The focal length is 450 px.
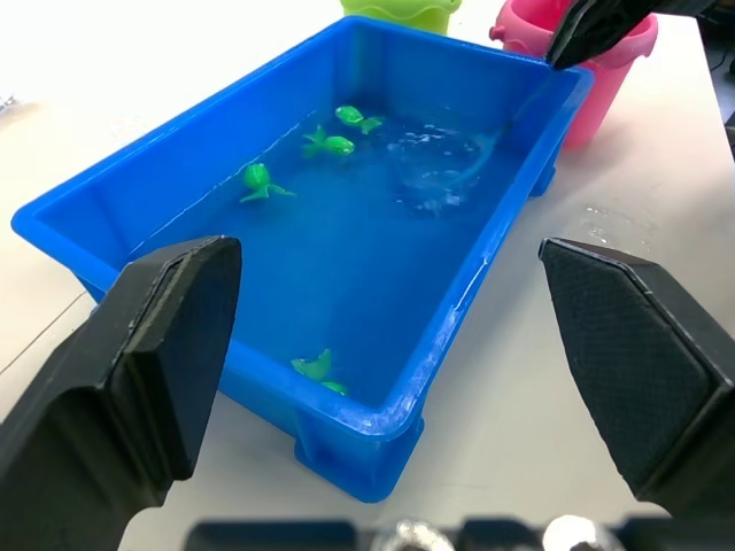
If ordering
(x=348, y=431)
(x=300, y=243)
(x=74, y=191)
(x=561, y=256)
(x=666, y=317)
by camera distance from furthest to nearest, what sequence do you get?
(x=300, y=243), (x=74, y=191), (x=348, y=431), (x=561, y=256), (x=666, y=317)

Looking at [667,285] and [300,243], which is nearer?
[667,285]

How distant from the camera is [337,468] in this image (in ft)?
0.618

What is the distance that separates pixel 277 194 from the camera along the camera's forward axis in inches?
11.89

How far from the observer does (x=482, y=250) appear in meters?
0.190

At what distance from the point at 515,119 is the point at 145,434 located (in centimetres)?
32.3

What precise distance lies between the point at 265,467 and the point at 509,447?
109 mm

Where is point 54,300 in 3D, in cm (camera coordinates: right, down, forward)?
(-17.4, 1.4, 24.9)

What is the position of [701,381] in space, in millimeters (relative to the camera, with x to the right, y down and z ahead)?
(43, 14, 57)

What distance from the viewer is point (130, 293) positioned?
2.58 inches

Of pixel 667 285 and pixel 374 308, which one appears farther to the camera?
pixel 374 308

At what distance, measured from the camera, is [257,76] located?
281 millimetres

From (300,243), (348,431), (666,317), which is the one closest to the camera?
(666,317)

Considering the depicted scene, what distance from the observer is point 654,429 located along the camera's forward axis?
0.064 meters

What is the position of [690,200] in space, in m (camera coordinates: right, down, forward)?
(0.241, -0.055, 0.328)

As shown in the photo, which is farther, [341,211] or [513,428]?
[341,211]

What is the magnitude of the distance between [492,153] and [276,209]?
16.7cm

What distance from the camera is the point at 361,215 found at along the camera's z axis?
291 millimetres

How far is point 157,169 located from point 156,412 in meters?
0.213

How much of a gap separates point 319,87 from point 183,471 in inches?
12.54

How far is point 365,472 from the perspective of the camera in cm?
18.5

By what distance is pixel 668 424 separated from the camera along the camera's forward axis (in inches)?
2.43

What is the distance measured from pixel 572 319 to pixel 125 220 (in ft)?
0.754
